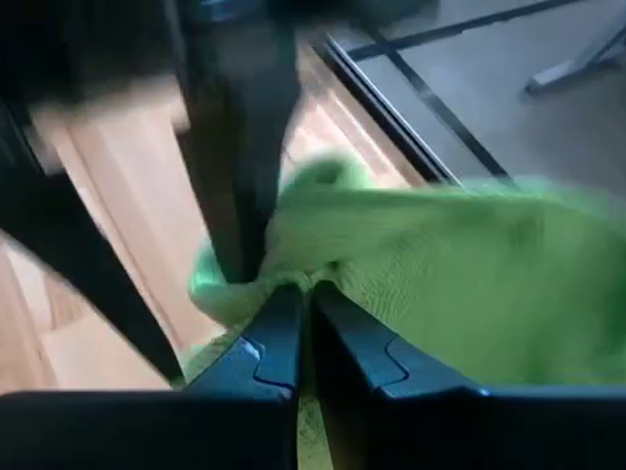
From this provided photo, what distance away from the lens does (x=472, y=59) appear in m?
2.186

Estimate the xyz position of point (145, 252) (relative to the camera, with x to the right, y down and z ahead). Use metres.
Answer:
(-0.167, 0.017, 0.409)

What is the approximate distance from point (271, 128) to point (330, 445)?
0.076m

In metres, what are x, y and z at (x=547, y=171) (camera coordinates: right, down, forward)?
(0.991, -0.270, 1.899)

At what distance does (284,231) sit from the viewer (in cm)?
11.0

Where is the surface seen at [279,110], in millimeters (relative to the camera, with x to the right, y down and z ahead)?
(-9, -32, 109)

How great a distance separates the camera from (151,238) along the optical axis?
0.418m

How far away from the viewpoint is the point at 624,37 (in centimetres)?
226.8

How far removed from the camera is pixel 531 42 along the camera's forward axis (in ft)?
7.806

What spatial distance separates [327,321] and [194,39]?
2.88 inches

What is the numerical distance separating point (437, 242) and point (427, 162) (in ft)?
1.478

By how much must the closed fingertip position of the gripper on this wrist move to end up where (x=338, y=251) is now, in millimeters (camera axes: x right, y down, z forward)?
(6, -14, -4)

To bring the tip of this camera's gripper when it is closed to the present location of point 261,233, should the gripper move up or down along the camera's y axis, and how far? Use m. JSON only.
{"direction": "up", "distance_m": 0.019}

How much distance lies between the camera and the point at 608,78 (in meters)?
2.355

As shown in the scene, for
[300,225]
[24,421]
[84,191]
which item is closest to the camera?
[24,421]

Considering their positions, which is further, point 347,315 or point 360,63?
point 360,63

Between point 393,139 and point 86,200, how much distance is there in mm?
375

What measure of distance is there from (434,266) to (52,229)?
0.304 ft

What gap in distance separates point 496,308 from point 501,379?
0.074 feet

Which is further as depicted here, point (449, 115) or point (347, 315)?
point (449, 115)

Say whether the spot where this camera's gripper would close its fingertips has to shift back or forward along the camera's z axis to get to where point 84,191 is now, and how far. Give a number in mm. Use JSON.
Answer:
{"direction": "forward", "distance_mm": 314}

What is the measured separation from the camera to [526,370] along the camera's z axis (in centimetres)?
12.9

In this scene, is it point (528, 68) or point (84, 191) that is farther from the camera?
point (528, 68)

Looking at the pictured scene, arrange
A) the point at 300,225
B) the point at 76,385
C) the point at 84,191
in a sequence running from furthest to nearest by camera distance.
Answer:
the point at 84,191, the point at 76,385, the point at 300,225

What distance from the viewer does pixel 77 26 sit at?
0.084 metres

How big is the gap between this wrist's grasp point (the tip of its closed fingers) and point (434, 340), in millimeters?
36

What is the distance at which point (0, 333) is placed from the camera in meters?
0.342
